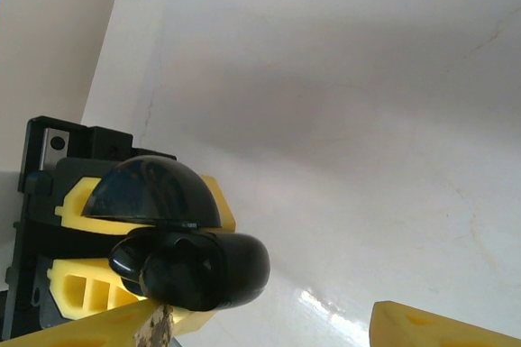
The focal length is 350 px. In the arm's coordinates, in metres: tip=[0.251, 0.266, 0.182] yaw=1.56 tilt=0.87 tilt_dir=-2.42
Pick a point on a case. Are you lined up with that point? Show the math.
Case: at (209, 267)
Where the gripper would land, going straight down: (433, 273)
Error right in the picture: about -0.005 m
Error up in the picture: about 0.013 m
Picture right, in the arm's axes = (cos(yaw), sin(yaw)) = (cos(1.56), sin(1.56)) = (0.011, 1.000)
Picture up, in the arm's axes = (-sin(yaw), cos(yaw)) = (-1.000, 0.011)
Move = error right * picture right + error up * picture up = -0.005 * (0.011, 1.000) + 0.013 * (-1.000, 0.011) = (-0.013, -0.005) m
Target = tip + move = (0.251, 0.266) + (-0.013, -0.005) = (0.238, 0.261) m
Length of the move = sqrt((-0.013)^2 + (-0.005)^2) = 0.014 m
Lined up (within 0.02 m)? 0.014 < 0.02, so yes
